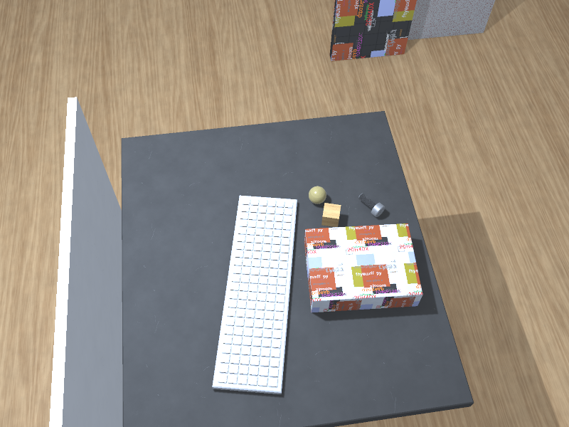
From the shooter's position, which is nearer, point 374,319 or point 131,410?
point 131,410

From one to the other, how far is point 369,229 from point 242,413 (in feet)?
1.469

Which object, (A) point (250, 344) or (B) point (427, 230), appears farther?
(B) point (427, 230)

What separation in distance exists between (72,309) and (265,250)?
40.1cm

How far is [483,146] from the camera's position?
2357mm

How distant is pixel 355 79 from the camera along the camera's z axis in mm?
2538

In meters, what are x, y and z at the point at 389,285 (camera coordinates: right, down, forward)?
(0.208, 0.142, 1.222)

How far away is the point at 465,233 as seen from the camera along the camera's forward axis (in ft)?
7.055

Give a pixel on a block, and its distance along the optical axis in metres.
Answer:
(331, 215), 1.332 metres

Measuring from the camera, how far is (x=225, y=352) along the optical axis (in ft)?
3.890

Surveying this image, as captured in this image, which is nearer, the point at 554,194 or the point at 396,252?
the point at 396,252

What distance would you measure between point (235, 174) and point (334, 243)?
1.023 ft

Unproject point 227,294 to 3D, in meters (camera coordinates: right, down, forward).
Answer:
(-0.116, 0.164, 1.254)

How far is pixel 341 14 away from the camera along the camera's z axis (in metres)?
2.386

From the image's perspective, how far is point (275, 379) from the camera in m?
1.159

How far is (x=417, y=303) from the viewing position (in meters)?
1.248

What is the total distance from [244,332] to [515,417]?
40.85 inches

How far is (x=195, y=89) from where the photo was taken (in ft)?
8.196

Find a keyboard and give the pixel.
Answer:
(257, 297)
